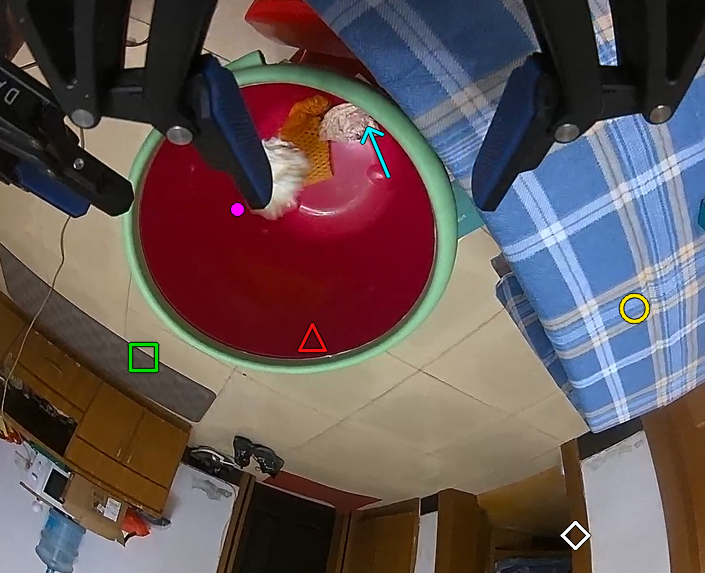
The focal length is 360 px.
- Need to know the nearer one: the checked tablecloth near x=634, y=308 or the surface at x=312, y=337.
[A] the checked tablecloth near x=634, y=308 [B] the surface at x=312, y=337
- [A] the checked tablecloth near x=634, y=308
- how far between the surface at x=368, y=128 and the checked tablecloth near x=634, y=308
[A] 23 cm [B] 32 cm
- [B] 32 cm
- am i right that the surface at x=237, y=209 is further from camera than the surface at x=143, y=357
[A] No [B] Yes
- [A] No
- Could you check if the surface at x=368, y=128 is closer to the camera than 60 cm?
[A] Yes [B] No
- [A] Yes
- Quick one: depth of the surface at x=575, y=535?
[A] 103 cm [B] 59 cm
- [A] 103 cm
